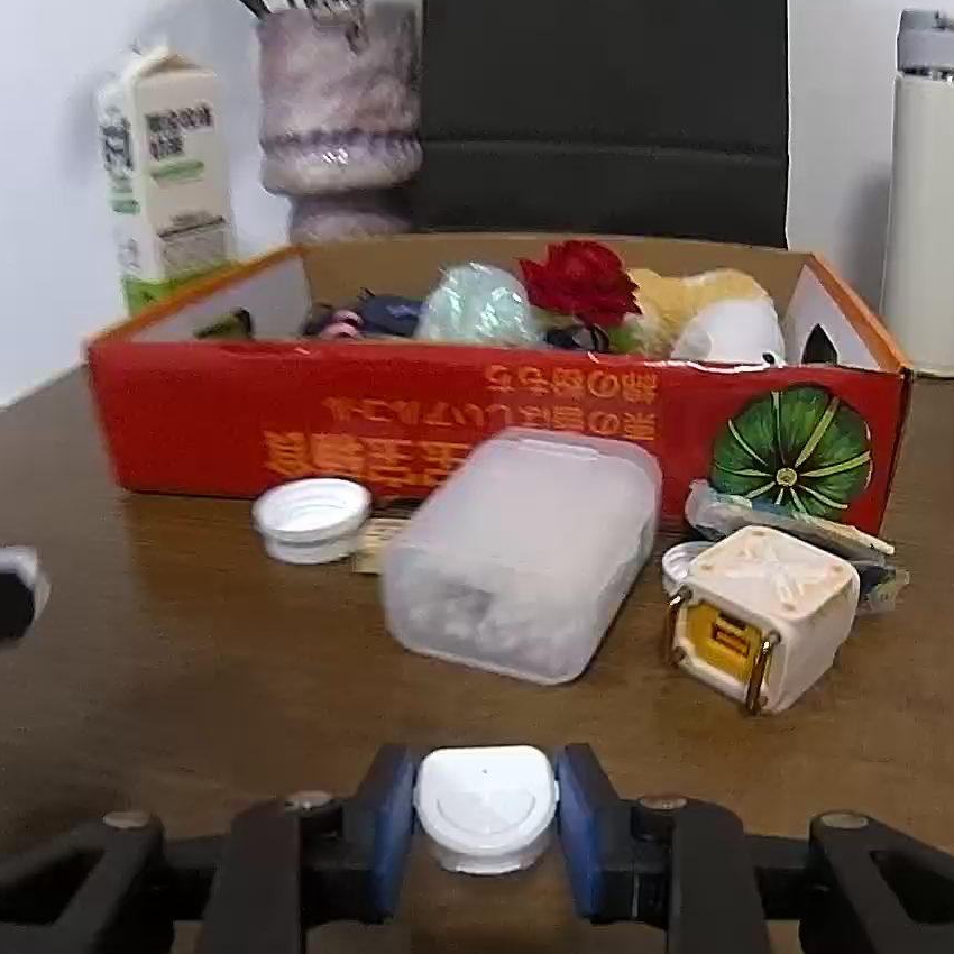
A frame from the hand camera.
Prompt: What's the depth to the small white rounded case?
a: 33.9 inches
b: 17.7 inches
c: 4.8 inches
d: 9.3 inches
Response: c

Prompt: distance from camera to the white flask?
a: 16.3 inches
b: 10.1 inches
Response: a

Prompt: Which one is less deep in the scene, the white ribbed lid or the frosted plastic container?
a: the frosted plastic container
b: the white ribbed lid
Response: a

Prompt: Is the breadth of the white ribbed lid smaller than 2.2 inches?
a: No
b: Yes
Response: b

